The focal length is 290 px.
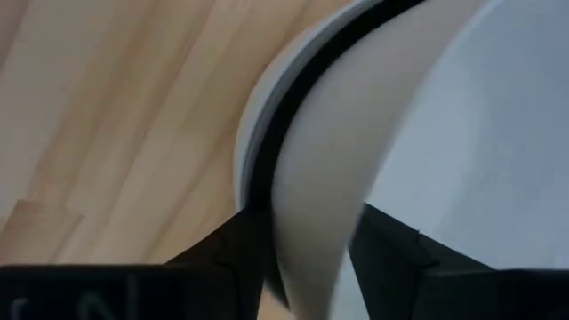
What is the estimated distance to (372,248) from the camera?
0.08 metres

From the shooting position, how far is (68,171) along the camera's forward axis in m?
0.13

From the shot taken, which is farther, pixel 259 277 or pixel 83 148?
pixel 83 148

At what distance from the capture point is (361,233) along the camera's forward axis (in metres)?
0.09

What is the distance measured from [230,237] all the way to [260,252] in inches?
0.53

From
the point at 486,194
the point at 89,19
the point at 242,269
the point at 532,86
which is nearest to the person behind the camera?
the point at 242,269

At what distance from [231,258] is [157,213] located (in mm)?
112

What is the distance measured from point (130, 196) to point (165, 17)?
8.9 cm

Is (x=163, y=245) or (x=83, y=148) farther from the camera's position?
(x=163, y=245)

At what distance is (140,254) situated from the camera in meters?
0.16

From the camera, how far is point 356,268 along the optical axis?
0.09 m

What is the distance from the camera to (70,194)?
0.448ft

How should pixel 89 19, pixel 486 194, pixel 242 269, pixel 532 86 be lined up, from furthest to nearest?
pixel 486 194 > pixel 532 86 > pixel 89 19 > pixel 242 269

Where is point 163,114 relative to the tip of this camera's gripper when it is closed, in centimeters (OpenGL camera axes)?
(-7.0, 4.3, -3.0)

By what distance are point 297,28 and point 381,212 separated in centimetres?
10.6

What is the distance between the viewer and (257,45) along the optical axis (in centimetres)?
14.4

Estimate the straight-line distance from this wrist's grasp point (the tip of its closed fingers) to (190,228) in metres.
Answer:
0.09

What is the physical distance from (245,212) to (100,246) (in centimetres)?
11.1

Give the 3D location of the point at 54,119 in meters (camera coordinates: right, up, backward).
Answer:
(-0.101, 0.019, -0.124)

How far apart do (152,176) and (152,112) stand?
0.03 metres

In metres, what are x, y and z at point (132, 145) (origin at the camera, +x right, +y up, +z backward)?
(-0.075, 0.009, -0.139)

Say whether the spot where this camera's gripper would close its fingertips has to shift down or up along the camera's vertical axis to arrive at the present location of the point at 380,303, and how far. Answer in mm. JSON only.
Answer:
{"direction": "down", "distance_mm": 18}

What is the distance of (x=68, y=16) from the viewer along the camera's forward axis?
11.3 cm

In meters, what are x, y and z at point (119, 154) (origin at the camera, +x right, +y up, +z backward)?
(-0.081, 0.004, -0.138)

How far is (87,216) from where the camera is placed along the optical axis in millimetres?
143

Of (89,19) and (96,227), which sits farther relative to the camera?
(96,227)

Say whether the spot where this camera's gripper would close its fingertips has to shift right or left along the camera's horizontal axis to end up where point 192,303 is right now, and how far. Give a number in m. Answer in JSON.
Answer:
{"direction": "left", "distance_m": 0.022}
